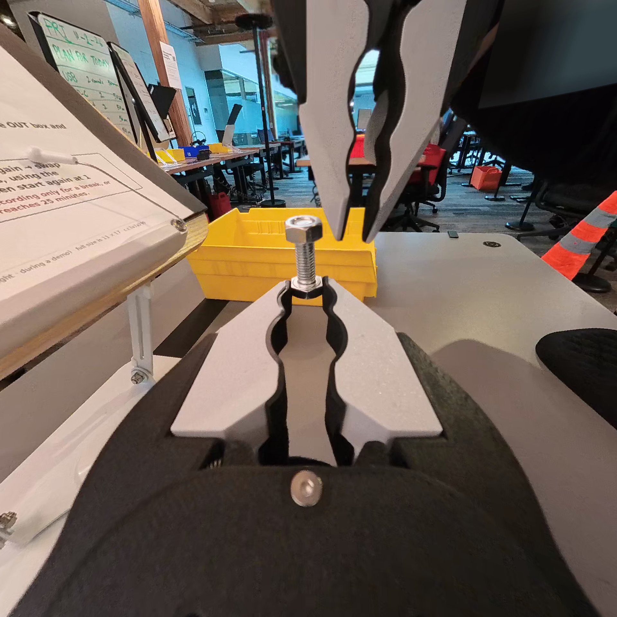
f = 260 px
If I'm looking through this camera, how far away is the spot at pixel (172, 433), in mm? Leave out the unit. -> 63
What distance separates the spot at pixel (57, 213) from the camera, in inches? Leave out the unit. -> 6.2
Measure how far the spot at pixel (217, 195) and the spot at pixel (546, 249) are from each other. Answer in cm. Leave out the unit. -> 344.8
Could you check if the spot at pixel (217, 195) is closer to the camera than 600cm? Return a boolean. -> true
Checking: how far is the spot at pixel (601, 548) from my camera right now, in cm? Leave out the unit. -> 16.9
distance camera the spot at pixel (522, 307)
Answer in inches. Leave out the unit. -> 15.3
